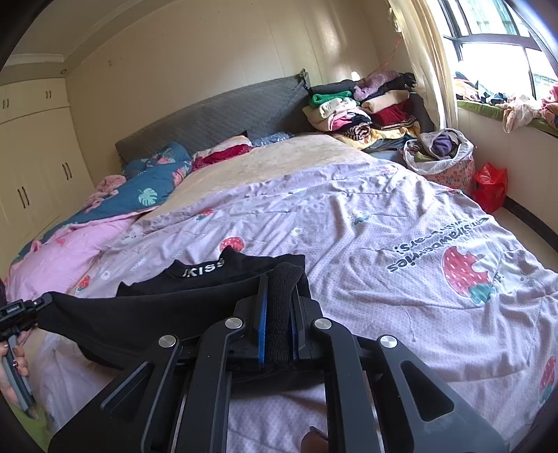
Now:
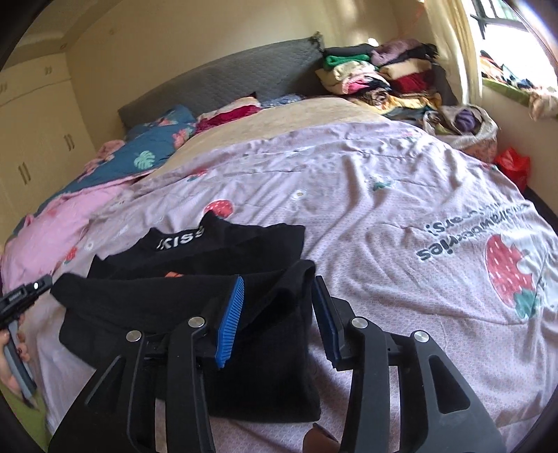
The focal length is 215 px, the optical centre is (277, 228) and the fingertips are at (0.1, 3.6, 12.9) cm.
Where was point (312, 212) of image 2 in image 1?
[308, 244]
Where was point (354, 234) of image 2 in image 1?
[341, 258]
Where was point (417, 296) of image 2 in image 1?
[387, 294]
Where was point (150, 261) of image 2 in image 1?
[179, 286]
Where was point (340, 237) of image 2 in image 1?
[330, 261]
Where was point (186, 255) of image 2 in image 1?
[213, 280]
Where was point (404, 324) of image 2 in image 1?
[379, 312]
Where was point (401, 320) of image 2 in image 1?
[377, 310]
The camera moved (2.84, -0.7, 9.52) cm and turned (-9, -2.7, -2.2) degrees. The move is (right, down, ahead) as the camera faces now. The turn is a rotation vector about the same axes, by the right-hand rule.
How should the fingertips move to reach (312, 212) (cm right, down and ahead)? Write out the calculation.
In image 1: (308, 244)
Lens distortion: small
Corrected for the turn = (308, 244) rotated by (9, 2.7, 2.2) degrees = (318, 212)
Parallax in x = 318 - 312 = 6 px, too small to triangulate
Depth by eye ≈ 30.7 cm
Right of the camera = (x - centre x) * depth / focal length = (312 - 277) * 30.7 / 215 = 5.0 cm
Down from the camera = (y - centre y) * depth / focal length = (212 - 228) * 30.7 / 215 = -2.3 cm
Offset = (right, down, depth) - fingertips = (5.0, -2.3, 30.7) - (0.1, 3.6, 12.9) = (4.9, -5.9, 17.8) cm
Between the fingers? no
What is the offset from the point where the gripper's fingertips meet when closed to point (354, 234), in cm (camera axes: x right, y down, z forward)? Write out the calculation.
In image 1: (341, 258)
Lens distortion: small
Corrected for the turn = (341, 258) rotated by (9, 2.7, 2.2) degrees = (351, 227)
Parallax in y = 227 - 234 = -7 px, too small to triangulate
Depth by eye ≈ 24.9 cm
Right of the camera ≈ 9.4 cm
Down from the camera ≈ 0.7 cm
Offset = (right, down, depth) - fingertips = (9.4, 0.7, 24.9) - (0.1, 3.6, 12.9) = (9.3, -2.9, 12.0) cm
Between the fingers? no
